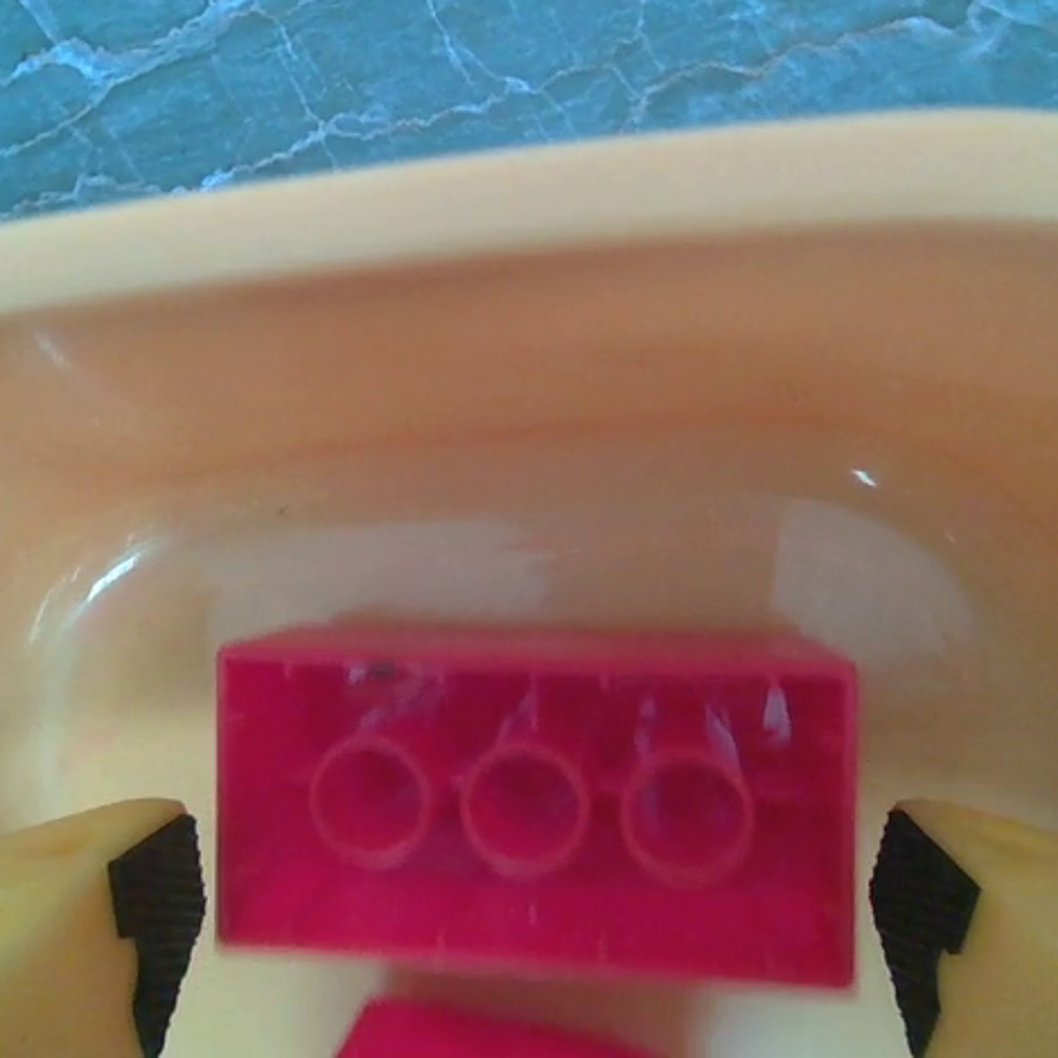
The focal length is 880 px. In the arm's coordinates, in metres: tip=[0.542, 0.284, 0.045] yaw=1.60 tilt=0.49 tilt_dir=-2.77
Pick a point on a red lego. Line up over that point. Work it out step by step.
Red lego: at (542, 804)
Going straight down, the gripper lands at: (538, 840)
Offset right in the image ≈ 0.001 m
Offset up in the image ≈ 0.006 m
Image right, in the arm's axes = (cos(yaw), sin(yaw)) = (cos(1.60), sin(1.60)) = (-0.029, 1.000)
Image up, in the arm's axes = (-sin(yaw), cos(yaw)) = (-1.000, -0.029)
Move = offset right × image right + offset up × image up = 0.001 × (-0.029, 1.000) + 0.006 × (-1.000, -0.029) = (-0.006, 0.001) m
New position = tip + move = (0.542, 0.284) + (-0.006, 0.001) = (0.536, 0.285) m
Length of the move = √((-0.006)² + 0.001²) = 0.006 m
Lined up before moving (within 0.02 m)? 0.006 < 0.02, so yes
